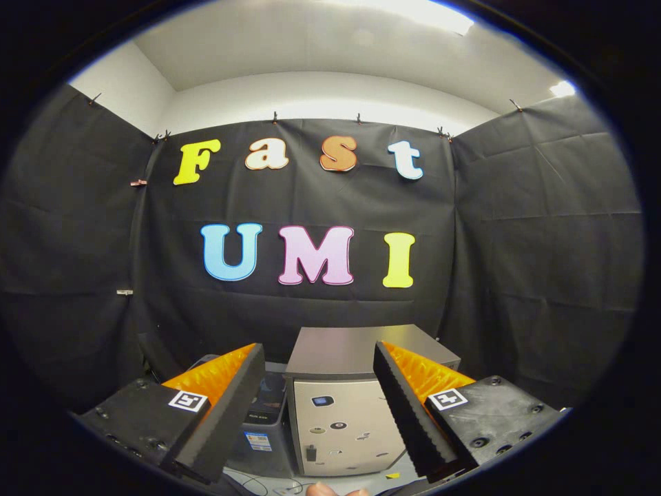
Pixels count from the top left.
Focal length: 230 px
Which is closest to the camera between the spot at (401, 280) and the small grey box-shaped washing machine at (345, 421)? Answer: Looks like the small grey box-shaped washing machine at (345, 421).
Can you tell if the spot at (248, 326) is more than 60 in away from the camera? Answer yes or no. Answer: No
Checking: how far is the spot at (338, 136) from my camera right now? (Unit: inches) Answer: It's roughly 46.6 in from the lens.
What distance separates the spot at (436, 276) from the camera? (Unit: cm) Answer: Around 107.1 cm.
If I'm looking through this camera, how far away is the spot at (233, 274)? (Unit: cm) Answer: Somewhere near 101.1 cm.
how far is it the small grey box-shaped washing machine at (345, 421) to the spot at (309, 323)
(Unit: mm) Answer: Around 641 mm, point to point.
